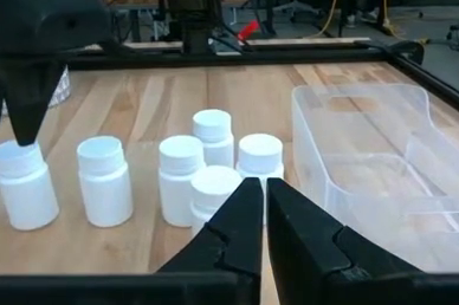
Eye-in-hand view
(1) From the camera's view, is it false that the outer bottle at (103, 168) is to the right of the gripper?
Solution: yes
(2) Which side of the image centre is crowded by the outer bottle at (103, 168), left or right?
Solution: left
